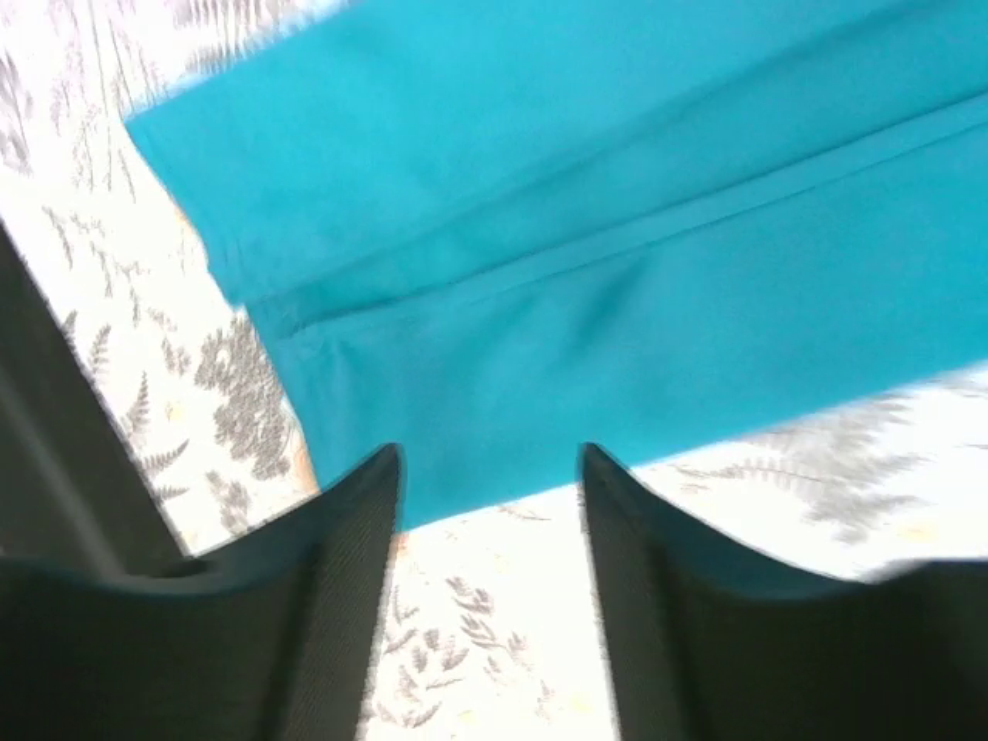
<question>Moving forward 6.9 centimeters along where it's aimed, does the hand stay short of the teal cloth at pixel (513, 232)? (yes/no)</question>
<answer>yes</answer>
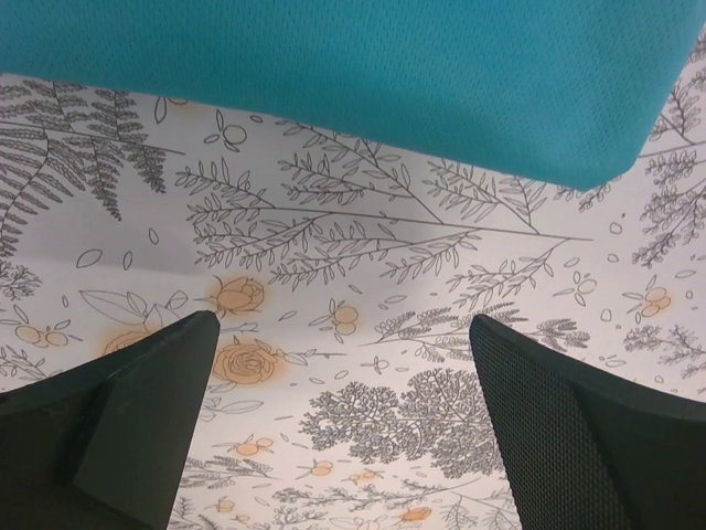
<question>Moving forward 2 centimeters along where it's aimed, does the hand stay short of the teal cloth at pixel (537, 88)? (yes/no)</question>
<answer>yes</answer>
